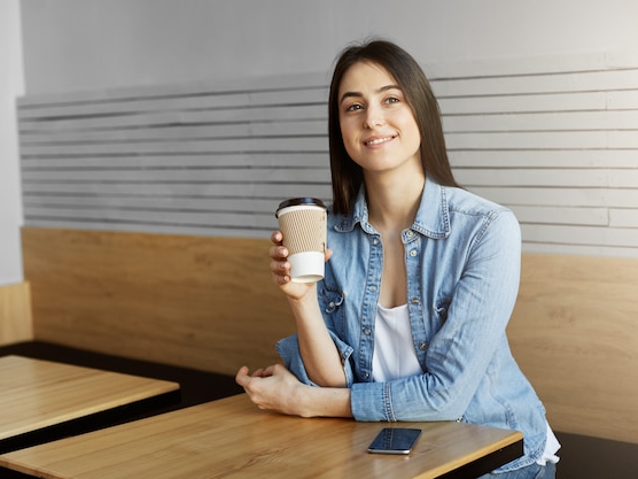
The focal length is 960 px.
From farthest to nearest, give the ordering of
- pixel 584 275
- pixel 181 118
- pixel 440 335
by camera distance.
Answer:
1. pixel 181 118
2. pixel 584 275
3. pixel 440 335

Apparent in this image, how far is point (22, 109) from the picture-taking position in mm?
3981

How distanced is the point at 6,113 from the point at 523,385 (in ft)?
9.00

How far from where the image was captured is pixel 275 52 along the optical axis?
125 inches

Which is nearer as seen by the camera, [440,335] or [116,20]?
[440,335]

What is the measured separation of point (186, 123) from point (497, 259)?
1832 mm

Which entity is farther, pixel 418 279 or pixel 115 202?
pixel 115 202

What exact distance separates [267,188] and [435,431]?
5.41 ft

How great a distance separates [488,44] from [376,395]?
127 centimetres

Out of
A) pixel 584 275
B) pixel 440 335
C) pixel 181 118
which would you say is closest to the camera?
pixel 440 335

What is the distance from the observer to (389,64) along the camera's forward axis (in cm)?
199

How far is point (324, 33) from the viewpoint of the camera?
3.04 metres

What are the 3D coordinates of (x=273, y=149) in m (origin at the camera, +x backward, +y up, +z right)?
(-3.20, 0.30, -0.15)

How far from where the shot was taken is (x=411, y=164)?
2.02 m

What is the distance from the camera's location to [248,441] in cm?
169

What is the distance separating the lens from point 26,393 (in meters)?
2.23

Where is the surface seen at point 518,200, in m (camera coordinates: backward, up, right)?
(-2.65, 0.11, 0.55)

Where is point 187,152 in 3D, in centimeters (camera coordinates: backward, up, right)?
(-346, 32, -48)

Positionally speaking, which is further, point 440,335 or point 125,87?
point 125,87

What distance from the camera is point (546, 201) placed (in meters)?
2.60

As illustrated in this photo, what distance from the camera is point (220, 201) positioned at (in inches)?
133

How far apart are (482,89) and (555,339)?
0.72 metres

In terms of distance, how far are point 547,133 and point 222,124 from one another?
1.23 m
